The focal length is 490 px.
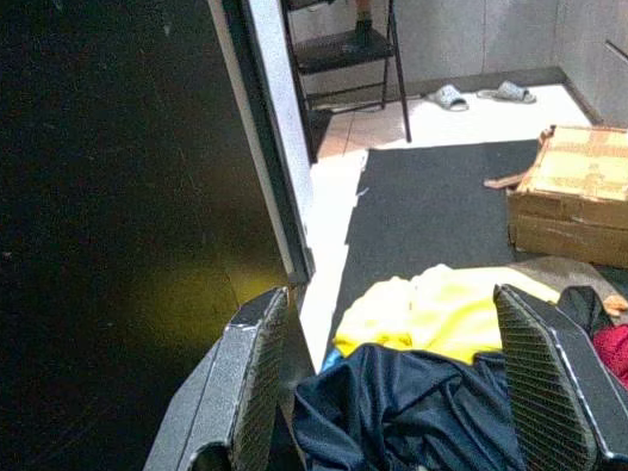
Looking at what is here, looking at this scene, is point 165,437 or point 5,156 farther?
point 5,156

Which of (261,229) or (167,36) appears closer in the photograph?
(167,36)

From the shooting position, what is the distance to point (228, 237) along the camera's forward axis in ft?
1.099

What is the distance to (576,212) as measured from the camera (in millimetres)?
1160

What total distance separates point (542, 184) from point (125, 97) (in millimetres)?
1180

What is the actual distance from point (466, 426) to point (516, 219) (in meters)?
1.000

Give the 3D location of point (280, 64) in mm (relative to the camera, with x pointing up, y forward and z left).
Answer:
(417, 1202, 80)

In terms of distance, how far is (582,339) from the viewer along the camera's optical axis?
0.083 meters

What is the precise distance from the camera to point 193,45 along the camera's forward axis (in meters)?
0.298

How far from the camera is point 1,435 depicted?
0.151 m

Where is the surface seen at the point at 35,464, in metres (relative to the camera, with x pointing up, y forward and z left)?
(-0.075, 0.163, 0.092)

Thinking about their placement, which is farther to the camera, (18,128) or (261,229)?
(261,229)

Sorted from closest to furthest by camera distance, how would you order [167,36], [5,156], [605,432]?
[605,432]
[5,156]
[167,36]

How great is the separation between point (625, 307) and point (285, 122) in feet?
2.979

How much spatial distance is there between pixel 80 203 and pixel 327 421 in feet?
0.851

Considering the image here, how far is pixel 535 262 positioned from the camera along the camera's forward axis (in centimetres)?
126.3

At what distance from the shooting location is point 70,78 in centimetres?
18.9

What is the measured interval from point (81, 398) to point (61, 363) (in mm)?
19

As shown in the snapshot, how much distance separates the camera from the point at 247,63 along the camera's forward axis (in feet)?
3.404

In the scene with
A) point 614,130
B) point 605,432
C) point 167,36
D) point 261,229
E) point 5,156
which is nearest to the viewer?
point 605,432

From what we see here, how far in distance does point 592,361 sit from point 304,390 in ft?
1.078

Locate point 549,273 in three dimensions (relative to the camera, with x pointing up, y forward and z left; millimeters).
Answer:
(-97, 1222, -604)

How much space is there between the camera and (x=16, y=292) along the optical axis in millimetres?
158
